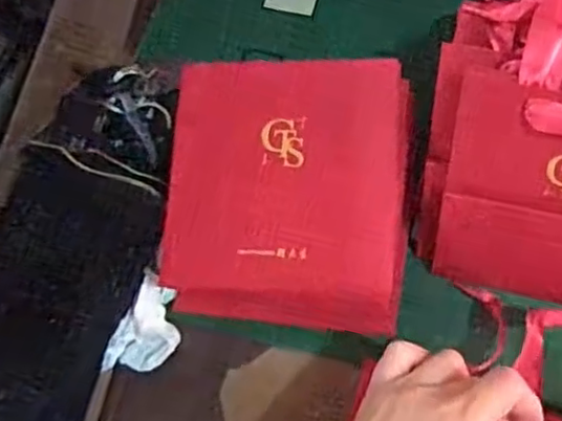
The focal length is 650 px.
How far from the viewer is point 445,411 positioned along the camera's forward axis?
0.305 meters

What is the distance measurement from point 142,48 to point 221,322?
0.209 m

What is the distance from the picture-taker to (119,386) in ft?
1.453

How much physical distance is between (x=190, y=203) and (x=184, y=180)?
1.5cm

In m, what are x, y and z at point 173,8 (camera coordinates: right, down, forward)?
(-0.080, -0.156, 0.510)

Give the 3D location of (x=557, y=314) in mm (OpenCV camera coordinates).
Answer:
(166, 63, 376)

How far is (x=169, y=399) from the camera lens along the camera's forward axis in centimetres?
43.9

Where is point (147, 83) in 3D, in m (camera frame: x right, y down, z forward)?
(-0.091, -0.092, 0.477)

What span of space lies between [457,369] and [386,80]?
0.171m

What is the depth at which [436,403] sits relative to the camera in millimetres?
309

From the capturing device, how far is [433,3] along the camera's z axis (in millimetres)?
472

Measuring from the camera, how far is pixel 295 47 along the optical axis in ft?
1.574

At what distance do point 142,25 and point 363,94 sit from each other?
0.210 metres

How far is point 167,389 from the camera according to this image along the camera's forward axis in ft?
1.437

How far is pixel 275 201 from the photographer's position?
15.72 inches

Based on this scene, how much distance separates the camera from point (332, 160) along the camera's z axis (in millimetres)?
392

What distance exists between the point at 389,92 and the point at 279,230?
0.105m

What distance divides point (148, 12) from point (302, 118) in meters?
0.189
